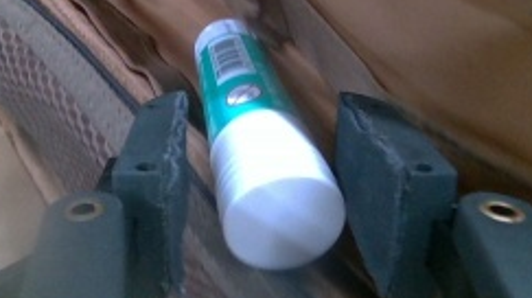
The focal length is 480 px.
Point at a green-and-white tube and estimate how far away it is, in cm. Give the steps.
Location: (255, 141)
Edge pixels: (211, 153), (308, 134)
Size in pixels = √((308 - 211)² + (153 - 134)²) = 99 px
Real size ≈ 2.0 cm
Depth = focal length · real size / size in pixels = 480 · 2.0 / 99 = 9.7 cm
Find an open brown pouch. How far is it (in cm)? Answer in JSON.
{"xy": [436, 27], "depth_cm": 8.8}
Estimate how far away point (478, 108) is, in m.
0.089
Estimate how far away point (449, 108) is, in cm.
8.7
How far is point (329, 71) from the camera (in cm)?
13.1
